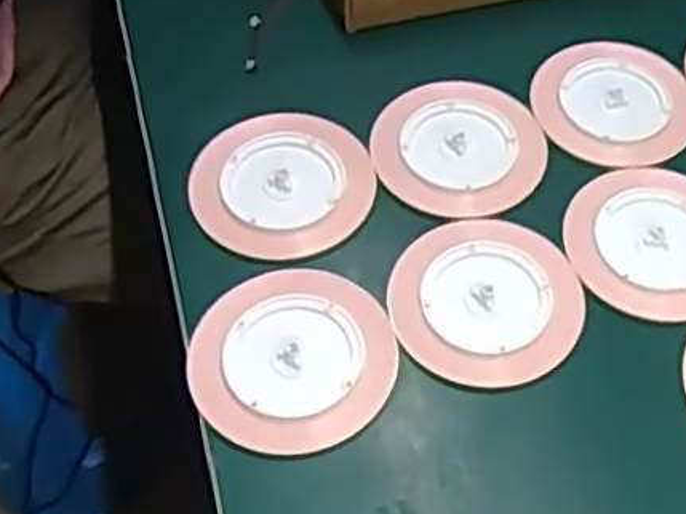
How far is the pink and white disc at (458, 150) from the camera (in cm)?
58.7
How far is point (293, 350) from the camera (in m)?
0.493
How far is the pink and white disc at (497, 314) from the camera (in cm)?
52.5
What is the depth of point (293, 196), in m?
0.557
